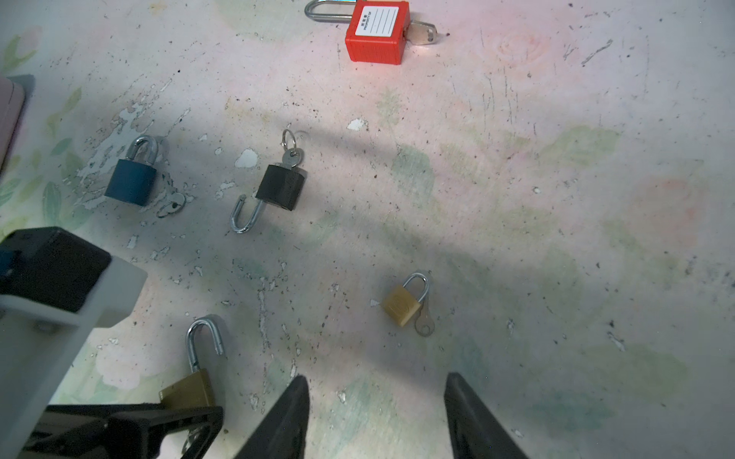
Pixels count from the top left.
Keeping the blue padlock at pixel (134,176) where it is, which way must the red padlock at pixel (381,27) be moved to reach it, right or left? Return JSON. Answer: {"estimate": "left"}
Direction check: does moving the black padlock at pixel (281,184) to the blue padlock at pixel (134,176) mean going left or right in the image? Return JSON. Answer: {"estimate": "left"}
In which horizontal direction in the image should the gripper be moved to increase its clearance from the brass padlock at pixel (402,305)? Return JSON. Answer: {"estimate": "left"}
